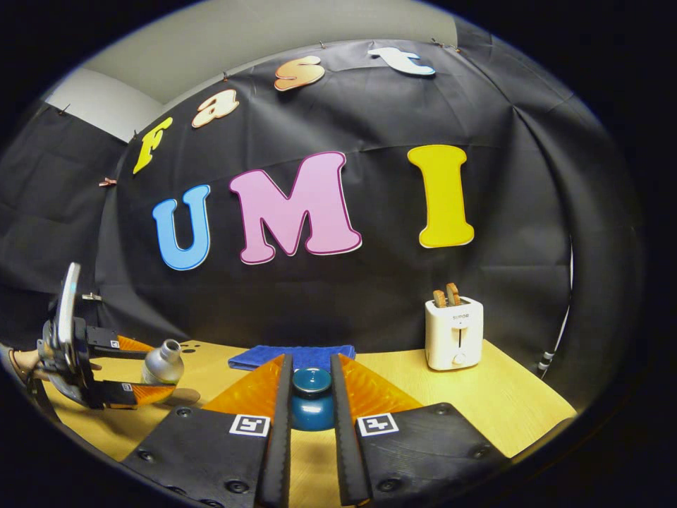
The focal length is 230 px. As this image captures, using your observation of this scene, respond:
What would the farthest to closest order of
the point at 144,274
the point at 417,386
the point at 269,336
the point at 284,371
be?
1. the point at 144,274
2. the point at 269,336
3. the point at 417,386
4. the point at 284,371

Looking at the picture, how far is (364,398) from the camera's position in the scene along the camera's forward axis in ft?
0.273

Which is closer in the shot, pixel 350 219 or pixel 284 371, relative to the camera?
pixel 284 371

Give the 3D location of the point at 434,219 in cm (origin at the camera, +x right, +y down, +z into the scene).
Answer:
(25.3, -10.3, 55.0)

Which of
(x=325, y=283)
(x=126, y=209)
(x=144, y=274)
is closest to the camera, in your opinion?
(x=325, y=283)

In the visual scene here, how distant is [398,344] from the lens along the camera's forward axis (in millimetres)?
619

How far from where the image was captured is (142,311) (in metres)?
0.818

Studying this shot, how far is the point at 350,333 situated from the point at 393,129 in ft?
2.349

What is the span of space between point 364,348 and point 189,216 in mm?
858

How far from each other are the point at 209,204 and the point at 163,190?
39.5 centimetres

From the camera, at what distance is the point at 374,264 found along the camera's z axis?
2.010ft

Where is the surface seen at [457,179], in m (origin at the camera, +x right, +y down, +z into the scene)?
(0.328, -0.227, 0.525)

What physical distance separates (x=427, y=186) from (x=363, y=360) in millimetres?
575

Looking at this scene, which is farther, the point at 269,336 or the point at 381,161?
the point at 269,336

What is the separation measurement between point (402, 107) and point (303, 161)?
397 mm

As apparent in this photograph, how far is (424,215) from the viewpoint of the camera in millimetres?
562

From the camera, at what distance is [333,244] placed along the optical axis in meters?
0.629

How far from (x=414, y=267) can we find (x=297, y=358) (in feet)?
1.467

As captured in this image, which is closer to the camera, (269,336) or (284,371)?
(284,371)

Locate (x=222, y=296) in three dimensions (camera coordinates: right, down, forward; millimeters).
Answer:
(-414, 174, 727)

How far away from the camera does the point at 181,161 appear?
31.94 inches

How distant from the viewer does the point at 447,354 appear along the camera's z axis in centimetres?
39.8

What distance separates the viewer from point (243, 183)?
0.703 m
